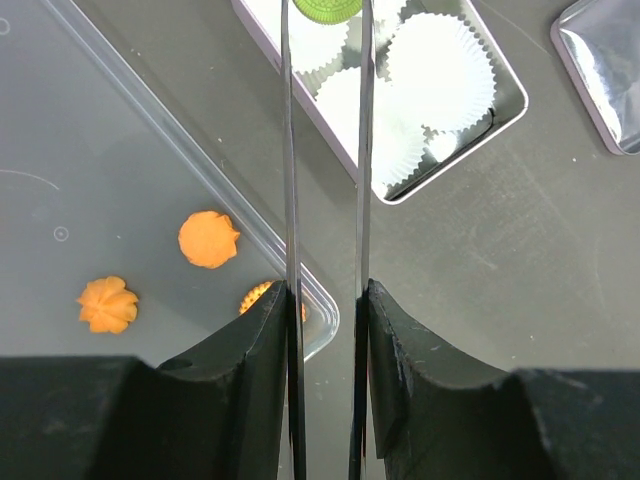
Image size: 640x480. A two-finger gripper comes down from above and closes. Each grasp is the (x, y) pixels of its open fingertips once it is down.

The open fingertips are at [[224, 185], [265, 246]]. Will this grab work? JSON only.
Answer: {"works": false, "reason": "slips"}

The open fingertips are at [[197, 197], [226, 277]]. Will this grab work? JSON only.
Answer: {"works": true}

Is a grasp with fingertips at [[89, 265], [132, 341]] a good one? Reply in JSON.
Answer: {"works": true}

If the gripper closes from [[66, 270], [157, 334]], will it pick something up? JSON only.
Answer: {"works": true}

